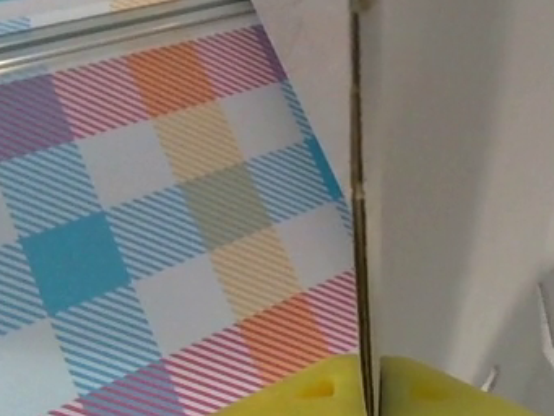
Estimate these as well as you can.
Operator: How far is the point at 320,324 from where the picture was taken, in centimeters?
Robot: 77.3 centimeters
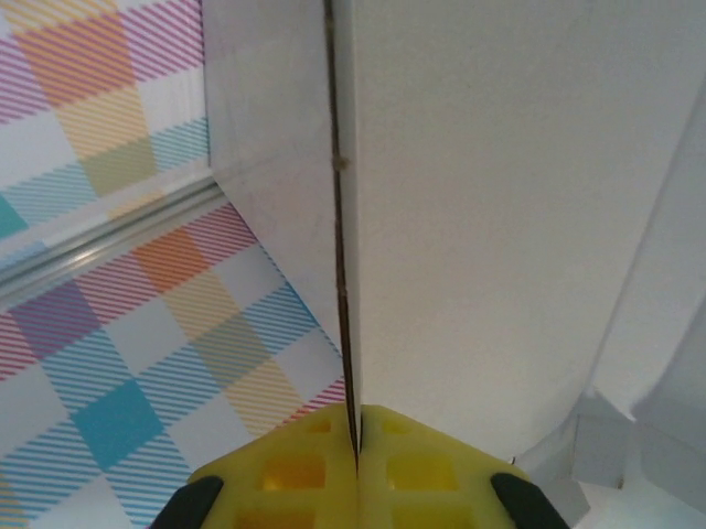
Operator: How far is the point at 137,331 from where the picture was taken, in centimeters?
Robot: 63.0 centimeters
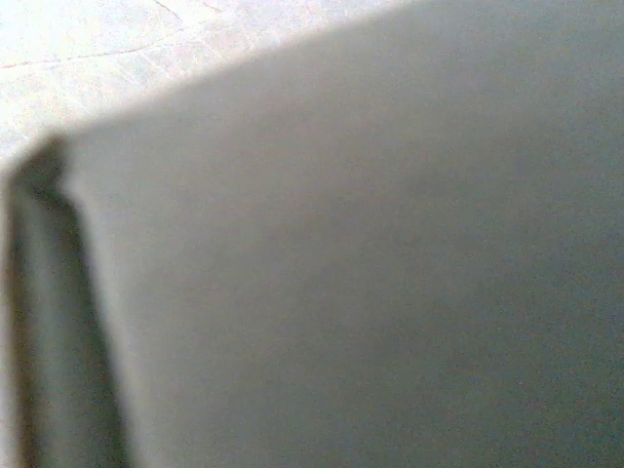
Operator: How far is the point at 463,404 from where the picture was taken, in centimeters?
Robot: 13.3 centimeters
